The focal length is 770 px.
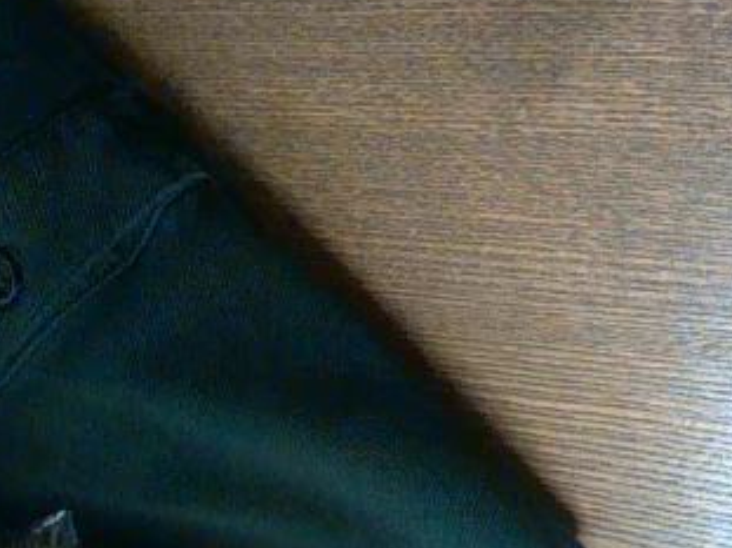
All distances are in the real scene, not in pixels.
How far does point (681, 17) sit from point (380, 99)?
6.5cm

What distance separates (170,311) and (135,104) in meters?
0.049

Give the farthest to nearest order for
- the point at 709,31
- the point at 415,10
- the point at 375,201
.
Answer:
the point at 375,201 > the point at 415,10 > the point at 709,31

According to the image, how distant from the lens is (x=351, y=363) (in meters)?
0.183

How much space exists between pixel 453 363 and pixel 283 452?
0.152ft

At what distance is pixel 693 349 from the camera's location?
6.42 inches

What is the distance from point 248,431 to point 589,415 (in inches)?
3.22

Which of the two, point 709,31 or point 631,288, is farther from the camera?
point 631,288

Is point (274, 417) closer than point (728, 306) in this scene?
No

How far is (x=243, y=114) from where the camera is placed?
18.7cm

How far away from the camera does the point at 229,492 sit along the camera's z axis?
19.2cm

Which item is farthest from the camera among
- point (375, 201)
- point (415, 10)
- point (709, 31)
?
point (375, 201)

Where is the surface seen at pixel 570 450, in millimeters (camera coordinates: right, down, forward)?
(51, 44, 186)

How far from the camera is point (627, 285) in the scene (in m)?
0.164

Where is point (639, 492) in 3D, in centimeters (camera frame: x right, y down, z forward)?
(6.8, 5.4, 18.3)

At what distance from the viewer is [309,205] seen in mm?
190

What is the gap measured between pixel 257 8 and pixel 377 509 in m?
0.119

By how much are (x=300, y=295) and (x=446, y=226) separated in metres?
0.038

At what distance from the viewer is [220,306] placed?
18.3cm

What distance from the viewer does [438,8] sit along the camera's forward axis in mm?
158

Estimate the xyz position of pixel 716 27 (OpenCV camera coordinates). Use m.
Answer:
(0.066, -0.046, 0.137)

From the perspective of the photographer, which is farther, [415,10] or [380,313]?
[380,313]

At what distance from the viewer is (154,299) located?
0.603 ft
